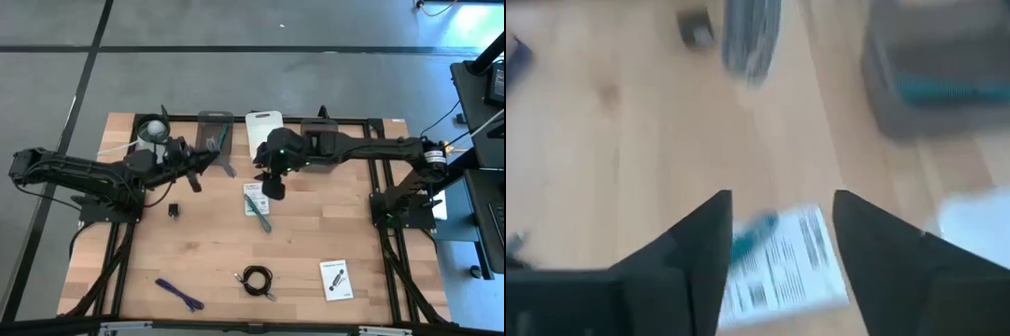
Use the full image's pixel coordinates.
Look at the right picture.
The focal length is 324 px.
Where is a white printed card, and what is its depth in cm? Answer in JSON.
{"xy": [792, 266], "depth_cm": 28.6}
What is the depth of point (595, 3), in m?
0.45
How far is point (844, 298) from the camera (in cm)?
27.2
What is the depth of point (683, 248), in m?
0.07
